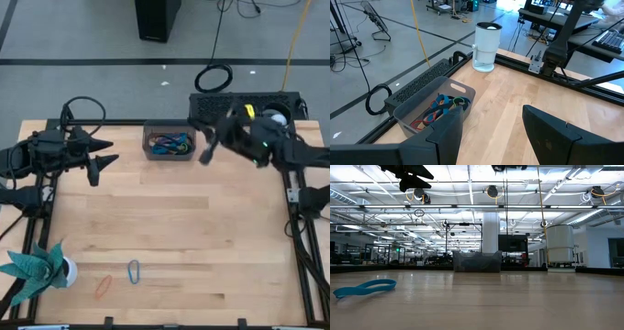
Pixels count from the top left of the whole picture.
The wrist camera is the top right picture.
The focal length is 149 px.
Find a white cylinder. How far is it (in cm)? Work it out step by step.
Location: (486, 48)
Edges: (480, 71), (489, 22)
Size in pixels = √((489 − 480)² + (71 − 22)²) = 50 px
Actual size ≈ 21.2 cm
Distance = focal length × actual size ÷ size in pixels = 149 × 21.2 ÷ 50 = 63.2 cm
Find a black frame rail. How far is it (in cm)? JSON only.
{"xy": [592, 90], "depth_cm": 63.6}
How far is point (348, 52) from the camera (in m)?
2.142
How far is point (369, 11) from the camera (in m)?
2.367
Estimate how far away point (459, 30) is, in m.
3.399
